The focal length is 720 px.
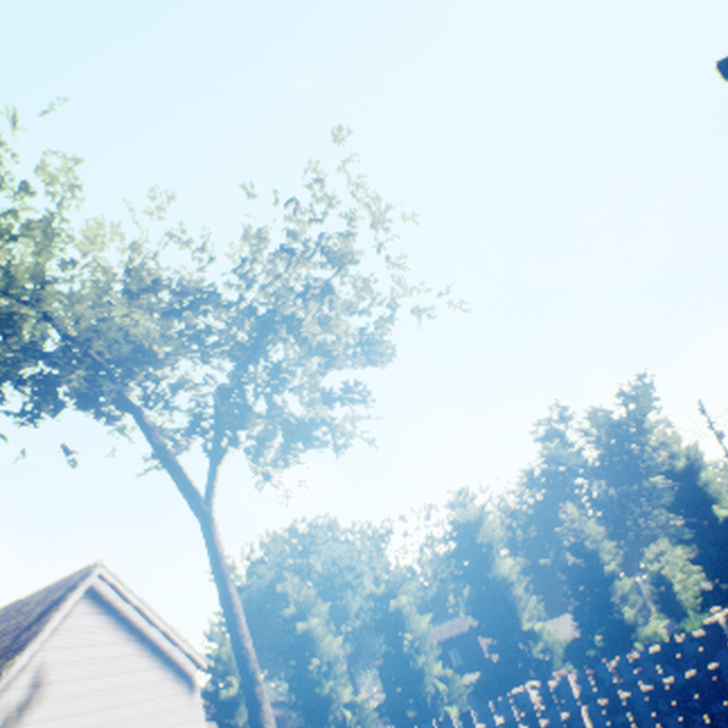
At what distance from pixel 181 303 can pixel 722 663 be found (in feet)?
69.2

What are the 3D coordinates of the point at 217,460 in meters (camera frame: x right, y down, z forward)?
(-4.40, 3.03, 22.33)

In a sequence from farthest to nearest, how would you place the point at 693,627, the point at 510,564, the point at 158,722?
the point at 693,627
the point at 510,564
the point at 158,722

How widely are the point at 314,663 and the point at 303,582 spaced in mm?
4542

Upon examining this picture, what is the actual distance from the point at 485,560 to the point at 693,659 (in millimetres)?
31129

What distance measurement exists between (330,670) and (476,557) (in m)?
10.9

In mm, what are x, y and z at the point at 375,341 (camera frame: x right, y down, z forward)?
(477, -719, 25417)

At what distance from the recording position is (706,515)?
32548 millimetres

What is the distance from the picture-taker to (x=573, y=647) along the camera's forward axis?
5191 cm

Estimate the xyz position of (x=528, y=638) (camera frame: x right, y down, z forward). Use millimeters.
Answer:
(8008, 13335, 33912)

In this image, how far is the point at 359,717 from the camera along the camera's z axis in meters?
38.3

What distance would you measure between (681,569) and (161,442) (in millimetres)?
58791

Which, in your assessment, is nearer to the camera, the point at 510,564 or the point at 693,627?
the point at 510,564

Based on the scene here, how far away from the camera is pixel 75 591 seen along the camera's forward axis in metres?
27.4

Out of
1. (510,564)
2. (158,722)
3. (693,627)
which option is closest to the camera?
(158,722)

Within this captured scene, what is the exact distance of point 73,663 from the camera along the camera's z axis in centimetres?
2654

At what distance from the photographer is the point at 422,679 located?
120ft

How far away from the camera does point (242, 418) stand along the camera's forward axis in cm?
2074

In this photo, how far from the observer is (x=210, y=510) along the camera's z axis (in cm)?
2152

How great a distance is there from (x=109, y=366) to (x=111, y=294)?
5.58 m

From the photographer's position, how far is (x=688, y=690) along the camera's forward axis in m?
6.14

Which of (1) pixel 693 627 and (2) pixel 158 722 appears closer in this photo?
(2) pixel 158 722
